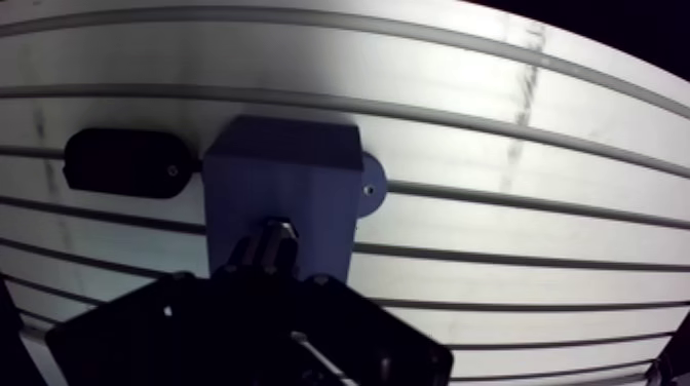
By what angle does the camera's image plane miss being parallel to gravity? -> 64 degrees
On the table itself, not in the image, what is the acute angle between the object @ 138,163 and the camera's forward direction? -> 82 degrees
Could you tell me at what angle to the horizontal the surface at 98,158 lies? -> 14 degrees
